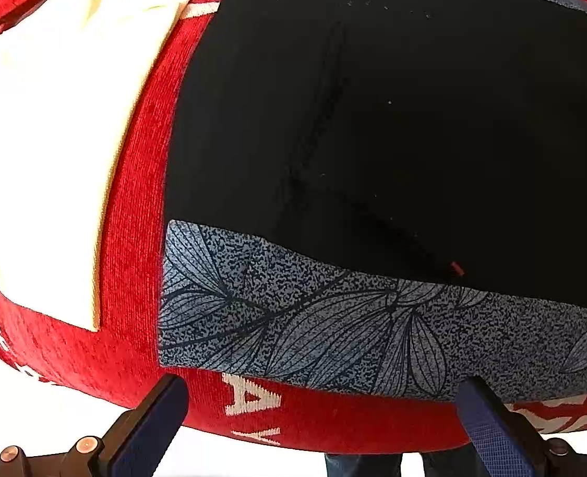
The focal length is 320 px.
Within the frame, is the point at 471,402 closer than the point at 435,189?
Yes

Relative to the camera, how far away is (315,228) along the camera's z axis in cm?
15.7

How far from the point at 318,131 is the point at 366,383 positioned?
13.4cm

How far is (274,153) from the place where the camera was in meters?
0.166

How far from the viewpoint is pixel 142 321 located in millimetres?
181

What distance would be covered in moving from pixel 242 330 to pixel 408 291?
86 millimetres

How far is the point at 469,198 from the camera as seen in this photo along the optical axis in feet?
0.491

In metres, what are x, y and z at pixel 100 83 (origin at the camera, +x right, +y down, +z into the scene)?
(-0.157, -0.130, 0.206)

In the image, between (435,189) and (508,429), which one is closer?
(508,429)

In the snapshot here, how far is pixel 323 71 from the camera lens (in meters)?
0.172

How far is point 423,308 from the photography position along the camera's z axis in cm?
14.7

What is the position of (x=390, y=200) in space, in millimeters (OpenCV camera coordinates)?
(47, -20, 154)

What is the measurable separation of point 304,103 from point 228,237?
0.084m

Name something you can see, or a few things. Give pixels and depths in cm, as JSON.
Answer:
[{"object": "grey leaf-print mat", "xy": [344, 330], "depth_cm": 15.1}, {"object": "red patterned tablecloth", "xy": [130, 267], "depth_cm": 18.2}]

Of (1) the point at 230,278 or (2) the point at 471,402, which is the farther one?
(1) the point at 230,278

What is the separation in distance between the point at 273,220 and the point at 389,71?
0.113 metres

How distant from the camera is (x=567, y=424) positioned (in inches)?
6.36

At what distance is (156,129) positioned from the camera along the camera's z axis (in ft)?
0.620
